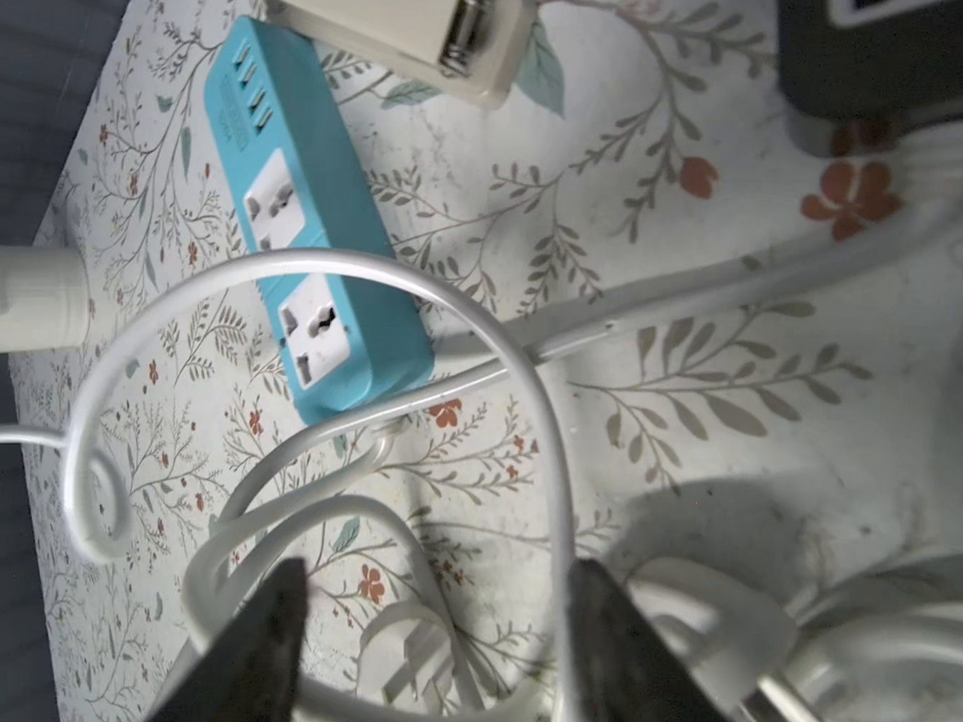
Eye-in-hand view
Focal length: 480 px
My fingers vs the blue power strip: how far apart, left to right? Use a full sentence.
Compared with the fingertips, the blue power strip sits off to the side by 34 mm to the left.
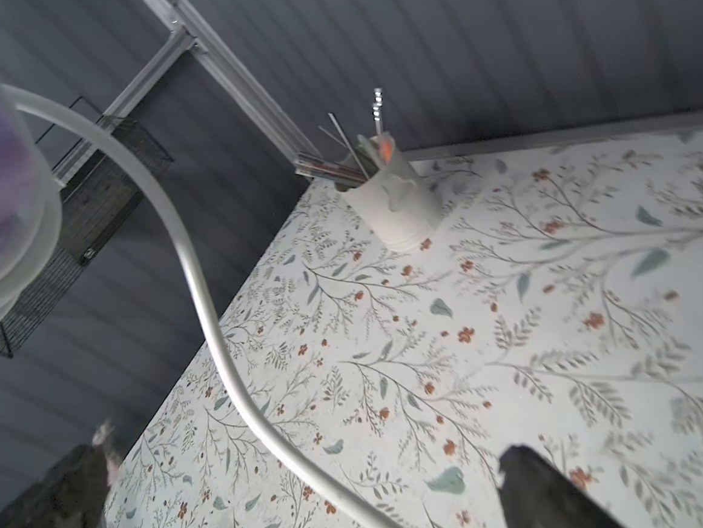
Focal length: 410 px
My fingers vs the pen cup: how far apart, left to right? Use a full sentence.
Compared with the fingertips, the pen cup sits off to the side by 101 mm to the right.
